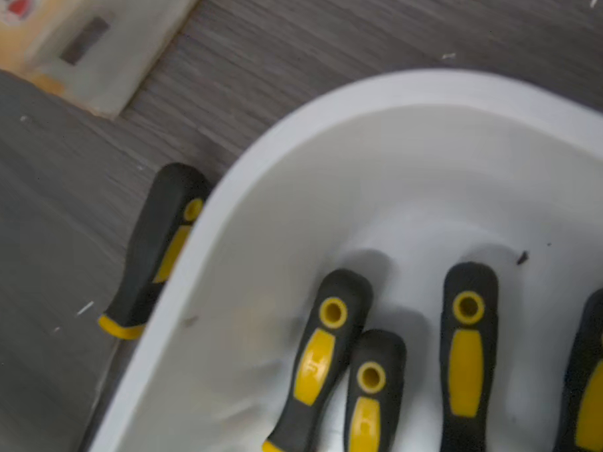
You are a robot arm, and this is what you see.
**Question:** What's the z-distance of the surface at (442,357) from the camera in centimeters? No need to be exact. Leave out the unit.
**Answer:** 12

**Question:** What is the depth value of the surface at (196,385) in centimeters? No need to be exact. Leave out the unit.
**Answer:** 11

**Question:** Camera-to-surface at (388,294) range in centimeters? No need to be exact. Leave out the unit.
**Answer:** 14

**Question:** Work out how far the surface at (383,370) is from the camera's viewpoint. (Unit: centimeters) No need to be exact. Leave out the unit.
**Answer:** 12

**Question:** Report the depth value at the surface at (521,300). (Unit: centimeters) No need to be exact. Leave out the unit.
**Answer:** 12

**Question:** Depth-wise, the surface at (250,36) or the surface at (433,85): which comes first?
**Answer:** surface at (433,85)

**Question:** From the surface at (250,36), how far is the surface at (196,385) in centimeters? No need to be exact. Leave out the unit.
**Answer:** 12

